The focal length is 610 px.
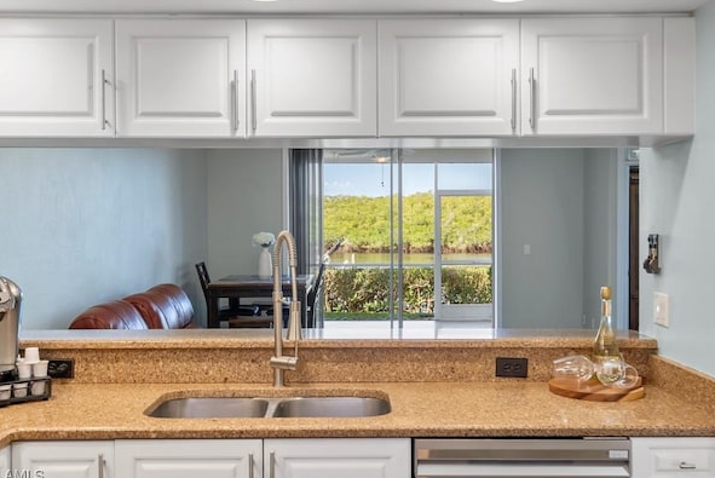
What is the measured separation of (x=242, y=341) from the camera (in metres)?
2.22

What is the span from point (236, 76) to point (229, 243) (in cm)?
537

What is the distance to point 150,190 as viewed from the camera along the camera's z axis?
5037mm

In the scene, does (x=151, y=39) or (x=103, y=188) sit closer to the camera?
(x=151, y=39)

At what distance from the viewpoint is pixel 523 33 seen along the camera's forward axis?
6.60ft

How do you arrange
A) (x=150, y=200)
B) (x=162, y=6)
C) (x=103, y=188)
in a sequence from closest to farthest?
(x=162, y=6) → (x=103, y=188) → (x=150, y=200)

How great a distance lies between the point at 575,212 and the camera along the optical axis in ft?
23.0

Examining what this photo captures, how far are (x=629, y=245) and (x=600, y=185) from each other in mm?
769

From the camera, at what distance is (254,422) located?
5.76ft

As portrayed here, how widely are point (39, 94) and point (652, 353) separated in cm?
229

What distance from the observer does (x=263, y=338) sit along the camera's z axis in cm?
226

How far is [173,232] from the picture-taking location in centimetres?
580

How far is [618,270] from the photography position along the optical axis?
5.95m

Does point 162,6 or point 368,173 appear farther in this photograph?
point 368,173

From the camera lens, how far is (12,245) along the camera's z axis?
113 inches

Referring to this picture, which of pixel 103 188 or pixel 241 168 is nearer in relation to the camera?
pixel 103 188

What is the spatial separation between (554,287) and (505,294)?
57cm

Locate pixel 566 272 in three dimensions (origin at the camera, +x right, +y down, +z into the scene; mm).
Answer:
(2408, 389, 7063)

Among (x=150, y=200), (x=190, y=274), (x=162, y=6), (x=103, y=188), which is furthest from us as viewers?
(x=190, y=274)

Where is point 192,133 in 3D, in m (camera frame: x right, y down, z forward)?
(-0.54, -0.35, 1.99)

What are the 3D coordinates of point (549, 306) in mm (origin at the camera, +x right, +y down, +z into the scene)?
(2222, 782, 7092)

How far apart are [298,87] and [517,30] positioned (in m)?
0.75

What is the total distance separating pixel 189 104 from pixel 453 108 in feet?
2.84
